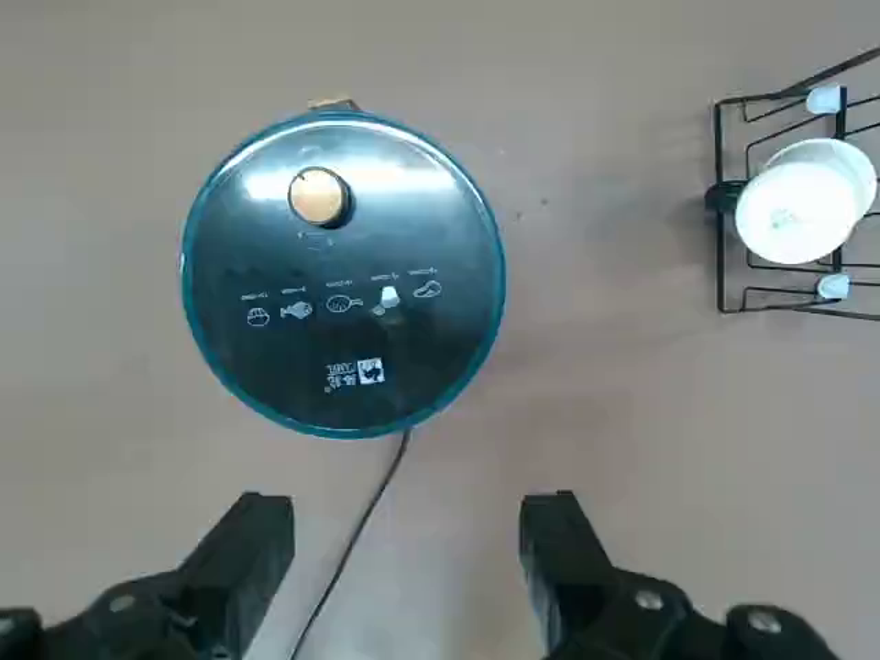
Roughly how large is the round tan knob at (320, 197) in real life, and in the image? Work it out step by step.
Physical span ≈ 3.4 cm
Edge pixels: (291, 183), (344, 209)
Span in the image = √((344 − 291)² + (209 − 183)²) = 59 px
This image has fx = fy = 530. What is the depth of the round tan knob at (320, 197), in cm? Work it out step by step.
Distance from the camera = focal length × physical span ÷ span in the image = 530 × 3.4 ÷ 59 = 30.5 cm
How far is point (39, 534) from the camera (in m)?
0.656
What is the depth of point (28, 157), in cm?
58.3
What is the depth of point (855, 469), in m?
0.628
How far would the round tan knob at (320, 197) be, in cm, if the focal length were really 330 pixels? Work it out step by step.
Distance from the camera = focal length × physical span ÷ span in the image = 330 × 3.4 ÷ 59 = 19.0 cm
